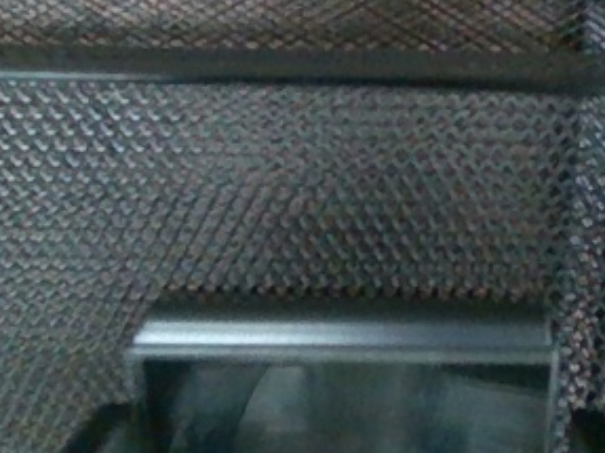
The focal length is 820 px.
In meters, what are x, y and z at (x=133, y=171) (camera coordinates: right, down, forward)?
(-0.056, -0.019, 0.287)

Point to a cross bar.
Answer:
(264, 66)

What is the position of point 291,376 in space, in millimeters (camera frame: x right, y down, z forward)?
(-1, 26, 146)

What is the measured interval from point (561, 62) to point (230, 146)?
0.543 ft

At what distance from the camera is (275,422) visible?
150mm

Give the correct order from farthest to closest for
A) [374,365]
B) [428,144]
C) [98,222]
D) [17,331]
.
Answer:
[17,331]
[98,222]
[428,144]
[374,365]

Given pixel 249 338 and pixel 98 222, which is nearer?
pixel 249 338

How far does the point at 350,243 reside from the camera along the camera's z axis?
0.288 metres

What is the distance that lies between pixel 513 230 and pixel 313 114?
80 millimetres

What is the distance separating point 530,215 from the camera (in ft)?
0.902

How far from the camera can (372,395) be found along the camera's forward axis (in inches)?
5.76

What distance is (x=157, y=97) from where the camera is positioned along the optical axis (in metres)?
0.276

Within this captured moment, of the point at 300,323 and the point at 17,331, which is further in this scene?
the point at 17,331

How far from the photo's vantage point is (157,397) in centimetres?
15.1

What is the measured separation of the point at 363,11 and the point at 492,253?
95 millimetres

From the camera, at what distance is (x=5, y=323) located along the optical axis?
31.5cm

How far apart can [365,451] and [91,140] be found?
0.171 metres

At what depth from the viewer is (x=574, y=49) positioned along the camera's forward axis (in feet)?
0.826
